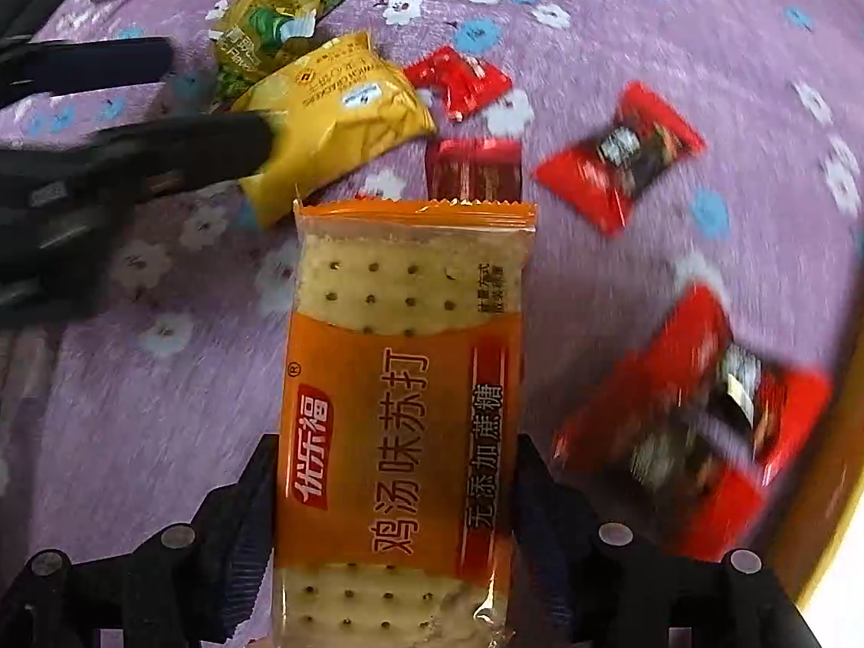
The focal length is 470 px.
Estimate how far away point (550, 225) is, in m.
0.154
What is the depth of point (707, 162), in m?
0.149
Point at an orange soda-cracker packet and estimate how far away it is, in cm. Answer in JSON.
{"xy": [402, 431], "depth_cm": 10.4}
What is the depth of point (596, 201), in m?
0.147
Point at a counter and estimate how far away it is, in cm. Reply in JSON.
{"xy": [649, 50], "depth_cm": 16.9}
